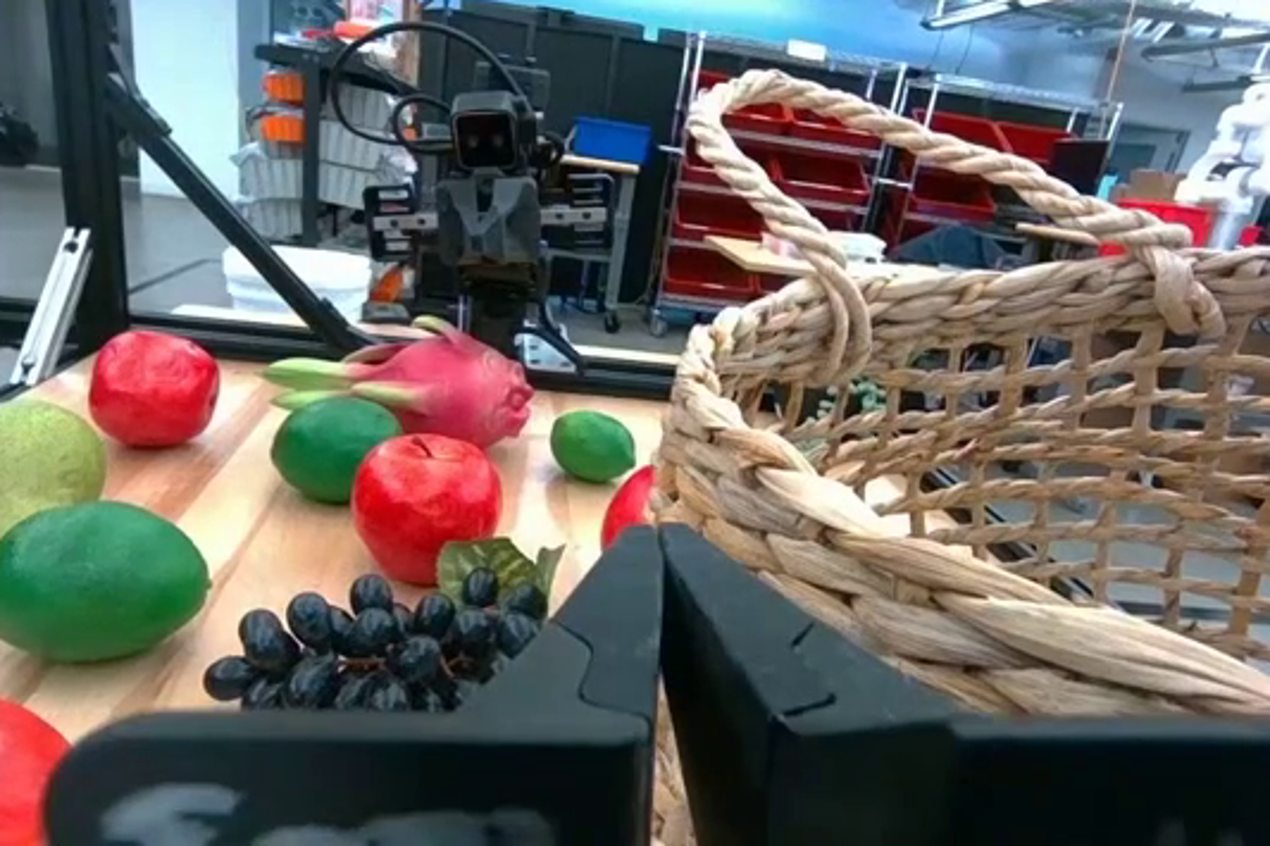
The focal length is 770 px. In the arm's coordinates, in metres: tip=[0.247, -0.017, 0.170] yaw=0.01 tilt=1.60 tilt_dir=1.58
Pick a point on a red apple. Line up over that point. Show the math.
Red apple: pixel (427, 480)
Where the gripper would land: below the image
Offset right in the image ≈ -0.074 m
Offset up in the image ≈ 0.265 m
Image right, in the arm's axes = (cos(yaw), sin(yaw)) = (cos(0.01), sin(0.01)) = (1.000, 0.010)
Image up, in the arm's axes = (-sin(yaw), cos(yaw)) = (-0.010, 1.000)
Move = offset right · image right + offset up · image up = -0.074 · (1.000, 0.010) + 0.265 · (-0.010, 1.000) = (-0.077, 0.264) m
Goal = tip + move = (0.247, -0.017) + (-0.077, 0.264) = (0.170, 0.247) m
Length of the move = √((-0.077)² + 0.264²) = 0.275 m
Lined up already (within 0.02 m)? 0.275 ≥ 0.02, so no
